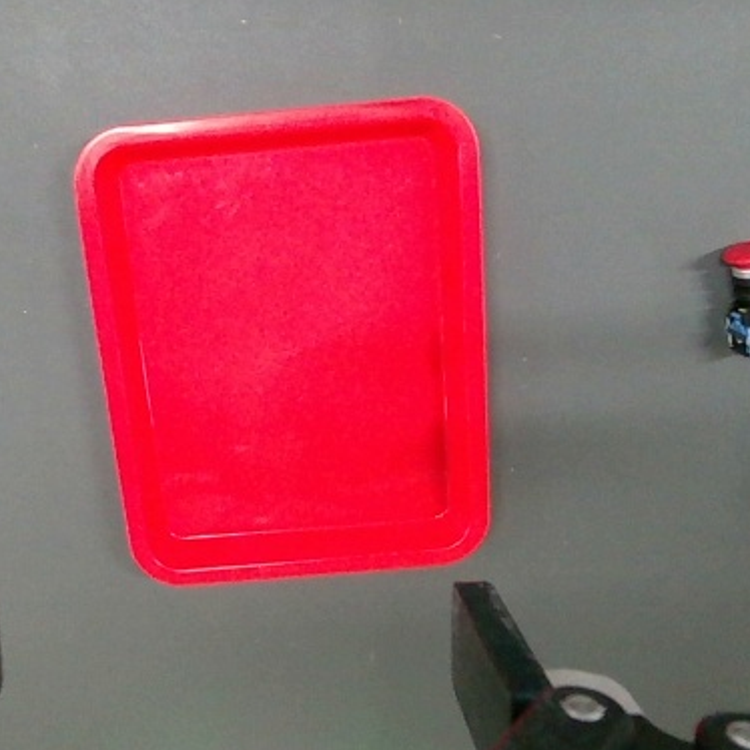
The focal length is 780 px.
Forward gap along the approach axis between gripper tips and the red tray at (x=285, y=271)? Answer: 393 millimetres.
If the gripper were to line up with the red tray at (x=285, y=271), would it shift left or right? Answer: Right.
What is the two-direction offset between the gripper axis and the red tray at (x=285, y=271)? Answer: 16 millimetres to the right and 77 millimetres up.
